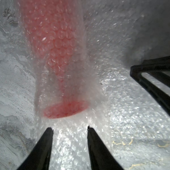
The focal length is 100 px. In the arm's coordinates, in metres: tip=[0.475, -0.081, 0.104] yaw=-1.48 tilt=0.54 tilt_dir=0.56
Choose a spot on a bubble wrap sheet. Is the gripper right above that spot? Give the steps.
Bubble wrap sheet: at (135, 110)
Going straight down, the gripper lands at: (83, 109)
Offset right in the picture ≈ 0.087 m
Offset up in the picture ≈ 0.004 m
Picture right, in the arm's axes = (cos(yaw), sin(yaw)) = (cos(-1.48), sin(-1.48)) = (0.091, -0.996)
Picture up, in the arm's axes = (-sin(yaw), cos(yaw)) = (0.996, 0.091)
Move = offset right · picture right + offset up · picture up = 0.087 · (0.091, -0.996) + 0.004 · (0.996, 0.091) = (0.012, -0.086) m
New position = tip + move = (0.475, -0.081) + (0.012, -0.086) = (0.487, -0.167) m
Length of the move = √(0.012² + (-0.086)²) = 0.087 m
Lined up (within 0.02 m)? 0.087 ≥ 0.02, so no
